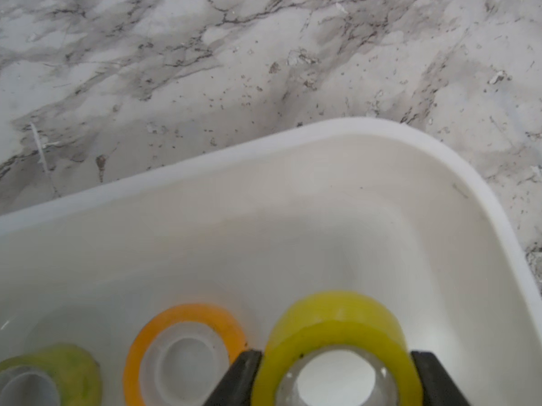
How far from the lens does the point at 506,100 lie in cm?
14.3

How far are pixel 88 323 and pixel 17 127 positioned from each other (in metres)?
0.11

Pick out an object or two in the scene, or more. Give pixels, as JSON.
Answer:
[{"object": "storage box", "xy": [411, 142]}]

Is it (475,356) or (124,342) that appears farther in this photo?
(124,342)

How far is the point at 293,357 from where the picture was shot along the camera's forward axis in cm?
7.8

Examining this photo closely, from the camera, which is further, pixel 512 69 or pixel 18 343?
pixel 18 343

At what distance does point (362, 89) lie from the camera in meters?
0.16

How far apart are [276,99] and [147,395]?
14.3 centimetres

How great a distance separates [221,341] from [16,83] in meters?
0.17

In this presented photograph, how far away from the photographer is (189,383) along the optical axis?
0.15 metres

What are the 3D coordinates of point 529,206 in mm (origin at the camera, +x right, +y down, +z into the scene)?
(132, 2, 134)

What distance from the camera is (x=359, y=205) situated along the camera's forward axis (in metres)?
0.15

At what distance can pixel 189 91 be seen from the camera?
0.18 metres

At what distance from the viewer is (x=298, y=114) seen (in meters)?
0.16

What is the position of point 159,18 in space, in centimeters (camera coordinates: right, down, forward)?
(-6.1, -9.8, 18.7)

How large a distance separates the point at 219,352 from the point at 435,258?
0.11 m

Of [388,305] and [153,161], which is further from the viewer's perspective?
[153,161]

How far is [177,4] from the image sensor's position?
0.19 metres
